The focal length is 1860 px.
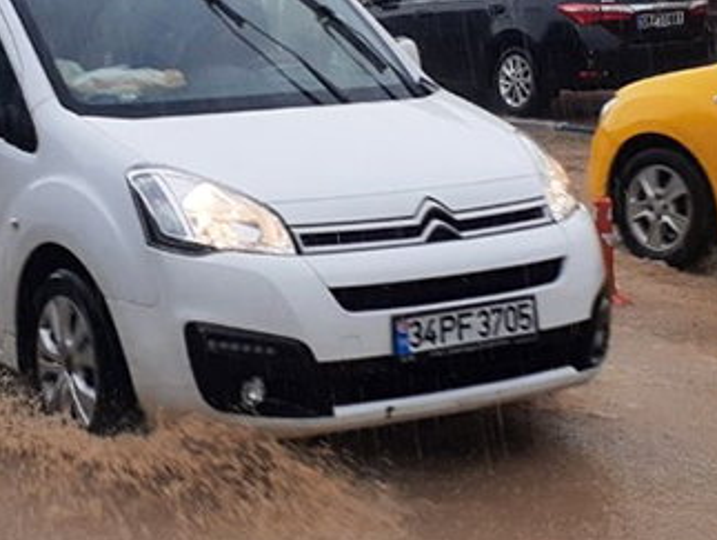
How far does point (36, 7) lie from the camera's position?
22.0 feet

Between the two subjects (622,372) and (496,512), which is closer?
(496,512)

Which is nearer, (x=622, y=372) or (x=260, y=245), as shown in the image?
(x=260, y=245)

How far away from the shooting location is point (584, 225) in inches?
247

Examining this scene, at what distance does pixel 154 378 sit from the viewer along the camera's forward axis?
576 cm

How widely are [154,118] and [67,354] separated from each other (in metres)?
0.84

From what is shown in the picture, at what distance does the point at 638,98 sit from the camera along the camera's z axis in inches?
385

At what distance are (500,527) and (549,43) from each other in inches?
437

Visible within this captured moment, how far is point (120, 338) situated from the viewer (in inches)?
230

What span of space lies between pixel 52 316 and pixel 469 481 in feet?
4.88

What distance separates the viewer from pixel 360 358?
563 cm

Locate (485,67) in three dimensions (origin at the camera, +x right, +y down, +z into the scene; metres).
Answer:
(1.17, -1.87, 17.24)

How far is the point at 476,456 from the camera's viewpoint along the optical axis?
253 inches

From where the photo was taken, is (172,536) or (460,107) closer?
(172,536)

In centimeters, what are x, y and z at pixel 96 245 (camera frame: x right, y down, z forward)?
(-83, -8, 590)

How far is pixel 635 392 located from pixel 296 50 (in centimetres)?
192

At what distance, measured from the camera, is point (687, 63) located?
54.5ft

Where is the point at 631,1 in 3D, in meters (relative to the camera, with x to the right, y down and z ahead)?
(2.41, -2.37, 16.46)

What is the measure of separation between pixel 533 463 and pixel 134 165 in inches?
67.4

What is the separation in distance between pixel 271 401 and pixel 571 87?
11200 mm

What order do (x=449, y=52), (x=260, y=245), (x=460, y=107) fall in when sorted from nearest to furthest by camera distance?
(x=260, y=245), (x=460, y=107), (x=449, y=52)

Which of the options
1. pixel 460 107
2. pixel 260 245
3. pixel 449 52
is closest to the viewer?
pixel 260 245

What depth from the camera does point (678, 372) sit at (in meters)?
7.78
